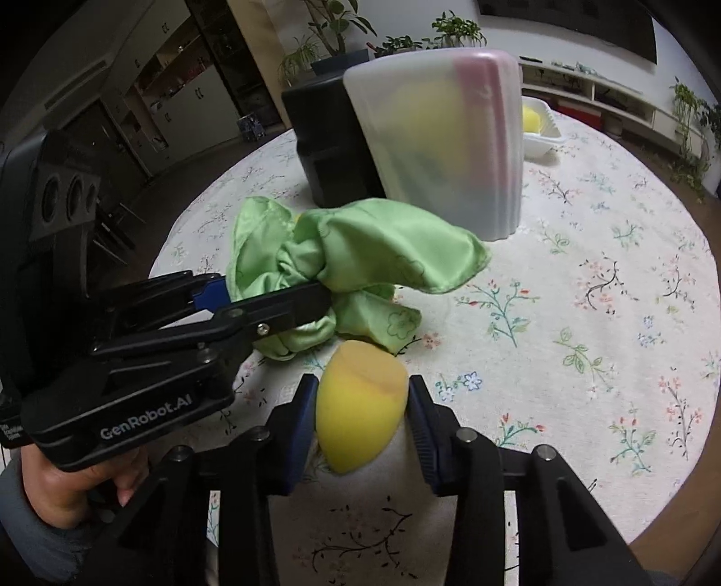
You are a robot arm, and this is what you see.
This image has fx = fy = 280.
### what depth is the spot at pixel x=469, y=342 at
138 millimetres

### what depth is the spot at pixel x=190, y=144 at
2540 millimetres

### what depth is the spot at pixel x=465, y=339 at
139 millimetres

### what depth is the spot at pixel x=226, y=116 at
2051 millimetres

